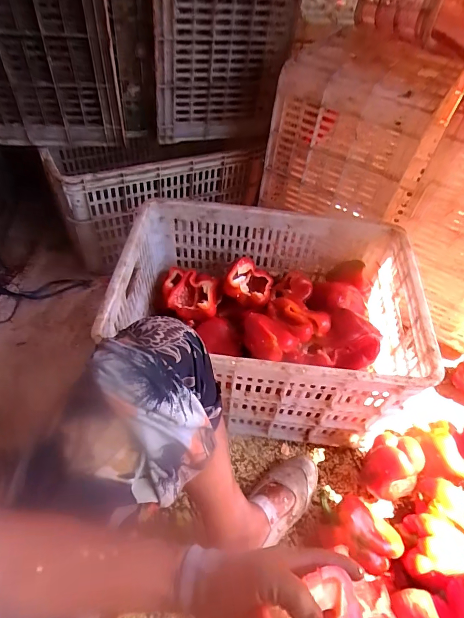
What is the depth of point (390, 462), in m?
0.64
